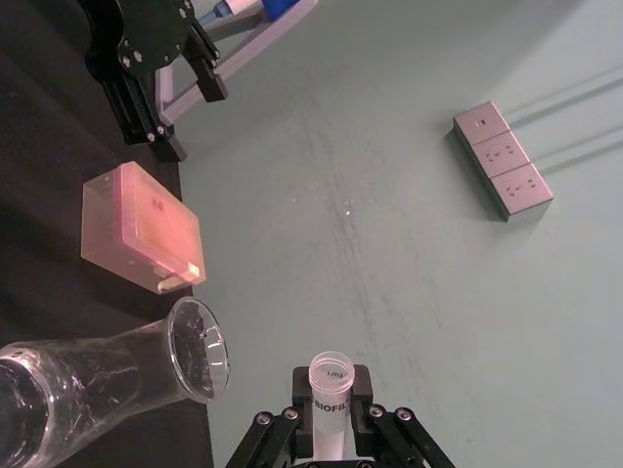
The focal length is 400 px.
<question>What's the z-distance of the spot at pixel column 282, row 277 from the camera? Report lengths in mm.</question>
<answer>859 millimeters from the camera.</answer>
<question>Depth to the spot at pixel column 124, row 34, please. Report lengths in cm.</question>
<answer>The spot at pixel column 124, row 34 sits about 22.1 centimeters away.</answer>
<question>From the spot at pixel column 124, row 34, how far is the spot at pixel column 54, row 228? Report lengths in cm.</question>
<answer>roughly 17.5 centimeters</answer>
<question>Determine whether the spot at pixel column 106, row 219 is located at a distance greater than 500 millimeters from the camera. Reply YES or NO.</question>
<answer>NO</answer>
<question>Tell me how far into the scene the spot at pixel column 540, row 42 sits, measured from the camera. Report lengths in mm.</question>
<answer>That's 905 millimeters.</answer>
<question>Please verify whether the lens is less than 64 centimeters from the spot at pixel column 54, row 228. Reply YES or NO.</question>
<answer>YES</answer>
